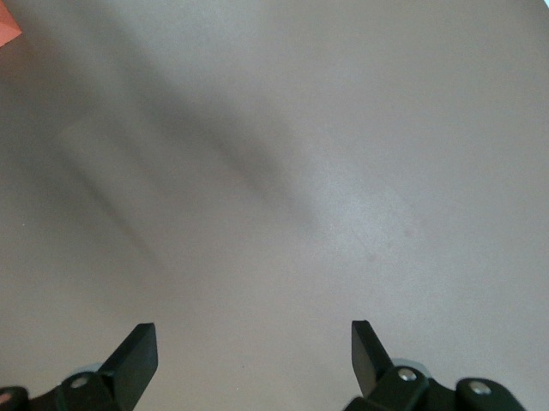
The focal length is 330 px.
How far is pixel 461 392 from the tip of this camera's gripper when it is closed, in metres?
0.094

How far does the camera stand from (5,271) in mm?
380

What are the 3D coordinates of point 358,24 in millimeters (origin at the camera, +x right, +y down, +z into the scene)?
(81, -180, 324)

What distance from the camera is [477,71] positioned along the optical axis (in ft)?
1.063

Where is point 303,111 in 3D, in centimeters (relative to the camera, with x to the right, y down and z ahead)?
(2.7, -9.7, 34.0)

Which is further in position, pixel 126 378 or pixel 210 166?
pixel 210 166

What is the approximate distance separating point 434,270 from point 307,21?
292mm

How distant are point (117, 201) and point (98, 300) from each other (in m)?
0.120

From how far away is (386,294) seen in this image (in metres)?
0.367

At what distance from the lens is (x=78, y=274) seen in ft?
1.237

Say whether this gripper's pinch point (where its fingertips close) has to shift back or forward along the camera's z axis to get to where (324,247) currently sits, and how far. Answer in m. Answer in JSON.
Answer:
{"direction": "forward", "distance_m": 0.198}

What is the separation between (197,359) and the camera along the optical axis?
38.8cm

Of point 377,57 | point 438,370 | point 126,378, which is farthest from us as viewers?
point 438,370

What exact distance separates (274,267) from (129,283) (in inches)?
6.57

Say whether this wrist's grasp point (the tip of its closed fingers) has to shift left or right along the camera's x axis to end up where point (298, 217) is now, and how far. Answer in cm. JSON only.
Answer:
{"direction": "right", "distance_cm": 3.5}

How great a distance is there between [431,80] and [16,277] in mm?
503

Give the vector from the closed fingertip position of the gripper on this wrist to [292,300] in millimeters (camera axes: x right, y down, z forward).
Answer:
(29, 46, 209)

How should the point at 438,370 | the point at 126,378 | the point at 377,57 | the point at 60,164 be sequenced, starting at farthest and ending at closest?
the point at 438,370
the point at 60,164
the point at 377,57
the point at 126,378

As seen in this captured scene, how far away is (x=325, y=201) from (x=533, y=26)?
259 mm

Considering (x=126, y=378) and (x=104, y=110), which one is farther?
(x=104, y=110)

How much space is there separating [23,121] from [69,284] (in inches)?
7.33

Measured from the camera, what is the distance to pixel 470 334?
0.371 metres

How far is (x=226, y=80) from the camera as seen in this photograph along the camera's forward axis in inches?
13.28

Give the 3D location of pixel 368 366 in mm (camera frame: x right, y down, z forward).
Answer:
(34, 59, 121)

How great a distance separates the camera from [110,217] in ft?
1.196

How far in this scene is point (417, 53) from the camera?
0.325m
